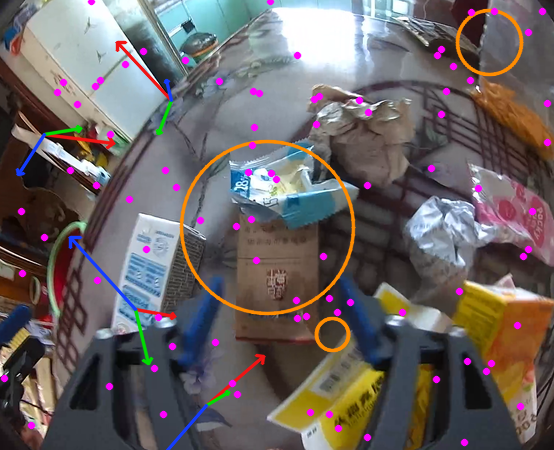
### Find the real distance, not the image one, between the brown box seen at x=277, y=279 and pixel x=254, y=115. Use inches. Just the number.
6.9

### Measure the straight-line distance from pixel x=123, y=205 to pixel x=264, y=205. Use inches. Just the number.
8.0

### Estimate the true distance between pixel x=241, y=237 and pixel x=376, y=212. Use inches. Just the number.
4.0

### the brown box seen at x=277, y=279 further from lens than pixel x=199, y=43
No.

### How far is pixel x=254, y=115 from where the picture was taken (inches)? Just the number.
8.7

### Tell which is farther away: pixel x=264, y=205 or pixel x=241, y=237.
pixel x=241, y=237

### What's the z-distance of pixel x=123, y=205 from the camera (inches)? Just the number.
8.7

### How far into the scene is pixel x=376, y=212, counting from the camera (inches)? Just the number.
6.3

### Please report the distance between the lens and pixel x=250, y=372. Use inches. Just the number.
5.6

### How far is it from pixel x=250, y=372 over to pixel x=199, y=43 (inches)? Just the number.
77.4

